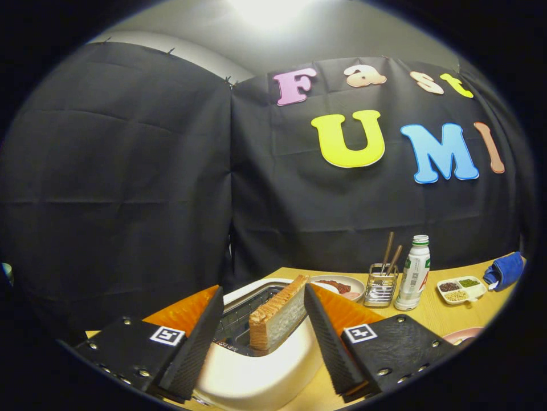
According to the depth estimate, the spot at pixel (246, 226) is 379 mm from the camera.
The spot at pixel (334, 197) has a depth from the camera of 304 mm.
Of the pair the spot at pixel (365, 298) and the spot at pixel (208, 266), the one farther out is the spot at pixel (208, 266).
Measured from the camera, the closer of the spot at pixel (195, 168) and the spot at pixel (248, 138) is the spot at pixel (195, 168).
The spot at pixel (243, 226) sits 383 mm from the camera.
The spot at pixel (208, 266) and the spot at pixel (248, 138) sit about 322 mm from each other.
